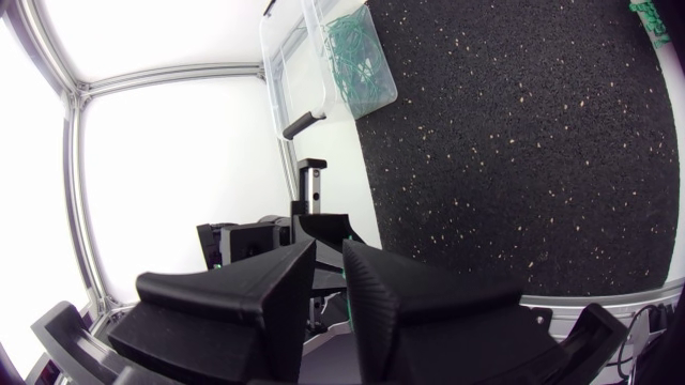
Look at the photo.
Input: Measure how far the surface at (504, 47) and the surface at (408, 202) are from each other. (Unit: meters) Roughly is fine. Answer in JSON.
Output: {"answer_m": 0.32}
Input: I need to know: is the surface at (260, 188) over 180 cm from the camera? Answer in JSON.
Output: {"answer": false}
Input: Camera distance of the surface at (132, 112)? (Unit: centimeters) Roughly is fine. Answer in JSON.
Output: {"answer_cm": 56}
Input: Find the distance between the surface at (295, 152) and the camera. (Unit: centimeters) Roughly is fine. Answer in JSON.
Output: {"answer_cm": 82}
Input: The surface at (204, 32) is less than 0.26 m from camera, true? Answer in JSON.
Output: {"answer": false}
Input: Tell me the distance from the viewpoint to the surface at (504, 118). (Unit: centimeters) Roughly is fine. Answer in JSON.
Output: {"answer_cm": 26}
